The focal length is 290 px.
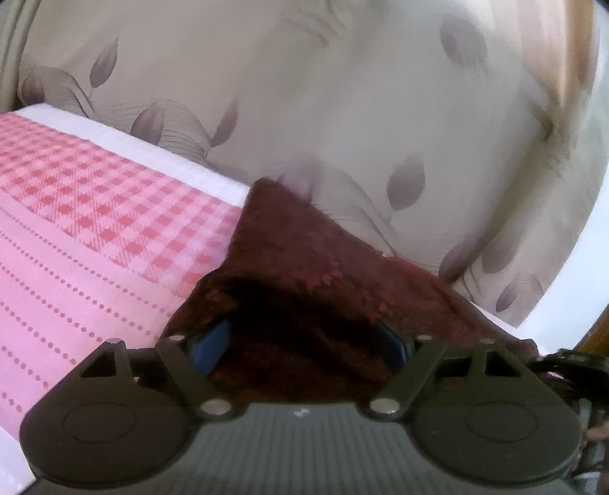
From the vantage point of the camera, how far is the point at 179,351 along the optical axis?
84 mm

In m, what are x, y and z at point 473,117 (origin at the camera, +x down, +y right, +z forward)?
(-0.180, 0.233, 0.316)

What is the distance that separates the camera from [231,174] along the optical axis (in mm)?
379

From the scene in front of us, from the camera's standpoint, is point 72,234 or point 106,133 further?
point 106,133

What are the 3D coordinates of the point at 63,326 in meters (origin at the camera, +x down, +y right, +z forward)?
(0.043, -0.134, 0.112)

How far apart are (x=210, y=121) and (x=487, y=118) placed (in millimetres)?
386

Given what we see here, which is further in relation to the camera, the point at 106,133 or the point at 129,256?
the point at 106,133

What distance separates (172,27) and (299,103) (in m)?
0.221

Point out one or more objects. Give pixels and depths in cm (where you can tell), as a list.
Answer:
- dark red patterned garment [304,259]
- pink checked bed cover [92,213]: 19.3 cm

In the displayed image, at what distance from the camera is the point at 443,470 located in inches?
1.38

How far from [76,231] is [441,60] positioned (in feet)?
1.438

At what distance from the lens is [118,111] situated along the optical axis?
33.4cm

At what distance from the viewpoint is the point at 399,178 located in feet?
1.242

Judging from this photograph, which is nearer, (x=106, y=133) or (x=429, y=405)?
(x=429, y=405)

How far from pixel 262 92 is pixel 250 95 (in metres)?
0.016

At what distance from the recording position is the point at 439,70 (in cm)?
29.1

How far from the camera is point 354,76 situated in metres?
0.314

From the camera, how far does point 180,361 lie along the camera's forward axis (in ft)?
0.252
